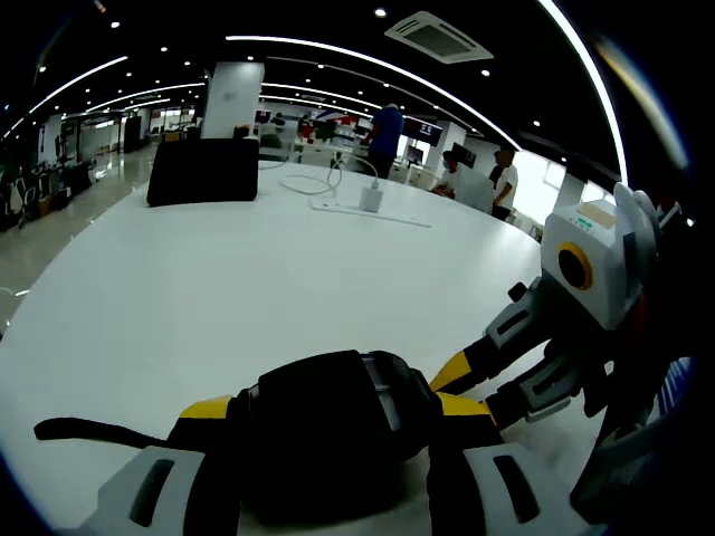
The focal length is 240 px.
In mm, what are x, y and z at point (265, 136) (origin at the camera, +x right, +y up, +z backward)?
(-1033, 1915, -2525)

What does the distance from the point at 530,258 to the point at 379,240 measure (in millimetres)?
704

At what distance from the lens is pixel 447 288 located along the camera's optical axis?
0.315 m

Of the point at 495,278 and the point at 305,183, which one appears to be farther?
the point at 305,183

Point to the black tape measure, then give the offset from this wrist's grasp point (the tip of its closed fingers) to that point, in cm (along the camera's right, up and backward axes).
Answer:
(334, 453), offset (-0.7, 0.6, 5.5)

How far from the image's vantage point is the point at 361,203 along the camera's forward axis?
0.510 m

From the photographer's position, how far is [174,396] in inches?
4.45

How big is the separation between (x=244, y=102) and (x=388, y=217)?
557.1 cm

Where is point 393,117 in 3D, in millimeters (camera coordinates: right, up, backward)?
(636, 2194, -2520)

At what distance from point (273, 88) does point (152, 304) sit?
6942mm

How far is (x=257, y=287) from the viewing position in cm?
22.3

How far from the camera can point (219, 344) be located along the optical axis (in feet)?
0.521

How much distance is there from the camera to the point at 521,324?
13.3cm

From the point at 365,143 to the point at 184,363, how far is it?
348.1 cm

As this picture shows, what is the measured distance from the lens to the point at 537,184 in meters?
3.912

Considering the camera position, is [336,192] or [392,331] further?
[336,192]

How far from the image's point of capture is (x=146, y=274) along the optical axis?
0.626ft

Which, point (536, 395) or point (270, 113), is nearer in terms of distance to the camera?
point (536, 395)
